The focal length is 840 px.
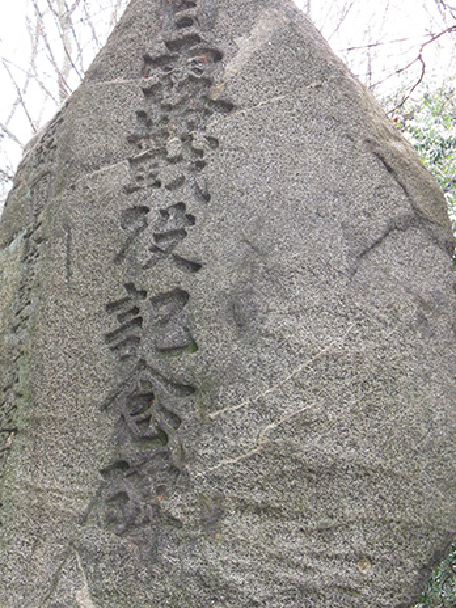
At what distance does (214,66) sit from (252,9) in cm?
30

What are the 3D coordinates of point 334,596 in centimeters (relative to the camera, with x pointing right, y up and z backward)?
(32, -88, -254)

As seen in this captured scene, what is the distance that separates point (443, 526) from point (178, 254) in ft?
4.21

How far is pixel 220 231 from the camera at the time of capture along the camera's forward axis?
3.01m

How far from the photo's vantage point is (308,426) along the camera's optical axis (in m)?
2.67

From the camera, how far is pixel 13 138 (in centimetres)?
1037

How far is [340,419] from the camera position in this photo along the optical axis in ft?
8.80

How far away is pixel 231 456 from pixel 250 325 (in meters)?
0.45

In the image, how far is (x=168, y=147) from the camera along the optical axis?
10.6 feet

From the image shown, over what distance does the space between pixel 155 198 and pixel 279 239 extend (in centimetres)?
54

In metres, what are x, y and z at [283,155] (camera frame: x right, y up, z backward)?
(0.20, 0.54, -3.07)

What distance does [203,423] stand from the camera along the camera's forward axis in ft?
8.94

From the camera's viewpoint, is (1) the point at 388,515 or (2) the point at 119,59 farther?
(2) the point at 119,59

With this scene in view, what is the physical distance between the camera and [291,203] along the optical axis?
2.98 metres

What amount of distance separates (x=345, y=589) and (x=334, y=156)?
1.48m

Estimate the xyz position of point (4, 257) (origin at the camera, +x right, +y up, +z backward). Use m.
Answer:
(-0.97, 0.20, -3.61)

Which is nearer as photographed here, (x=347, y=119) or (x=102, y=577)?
(x=102, y=577)

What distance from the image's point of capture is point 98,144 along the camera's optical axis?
3.34 metres

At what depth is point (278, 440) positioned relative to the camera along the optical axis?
2.65 meters

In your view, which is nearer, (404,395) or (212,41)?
(404,395)

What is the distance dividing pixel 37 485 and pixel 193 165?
1298 millimetres
